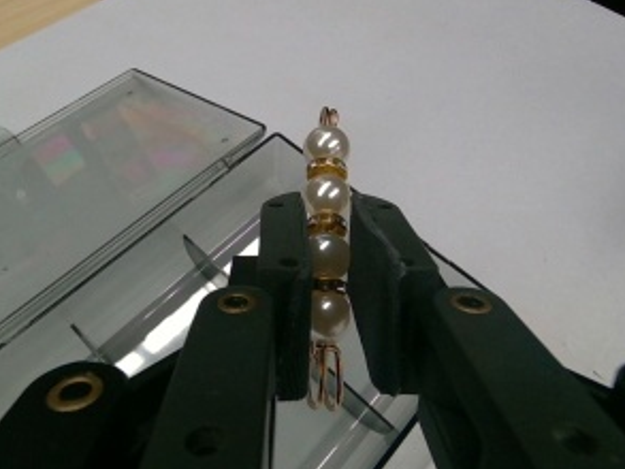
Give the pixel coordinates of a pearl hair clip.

column 327, row 259

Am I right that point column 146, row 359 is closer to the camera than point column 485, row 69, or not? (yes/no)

Yes.

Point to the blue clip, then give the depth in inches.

No blue clip visible.

